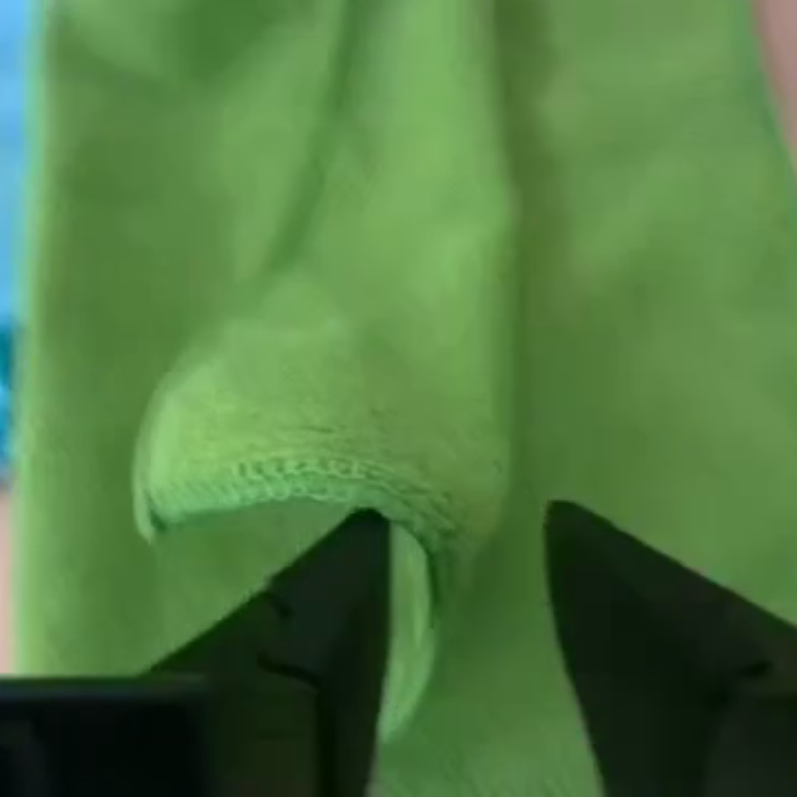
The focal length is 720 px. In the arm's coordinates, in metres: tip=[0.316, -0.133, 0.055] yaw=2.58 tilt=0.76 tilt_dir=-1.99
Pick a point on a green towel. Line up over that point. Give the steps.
Green towel: at (430, 295)
Spot straight below the gripper: (482, 577)
Error right in the image ~ -0.009 m
Error up in the image ~ 0.063 m
Image right, in the arm's axes = (cos(yaw), sin(yaw)) = (cos(2.58), sin(2.58)) = (-0.846, 0.533)
Image up, in the arm's axes = (-sin(yaw), cos(yaw)) = (-0.533, -0.846)
Move = error right * image right + error up * image up = -0.009 * (-0.846, 0.533) + 0.063 * (-0.533, -0.846) = (-0.026, -0.058) m
New position = tip + move = (0.316, -0.133) + (-0.026, -0.058) = (0.290, -0.191) m
Distance to move = sqrt((-0.026)**2 + (-0.058)**2) = 0.064 m
Lined up to begin with (within 0.02 m)? 0.064 >= 0.02, so no
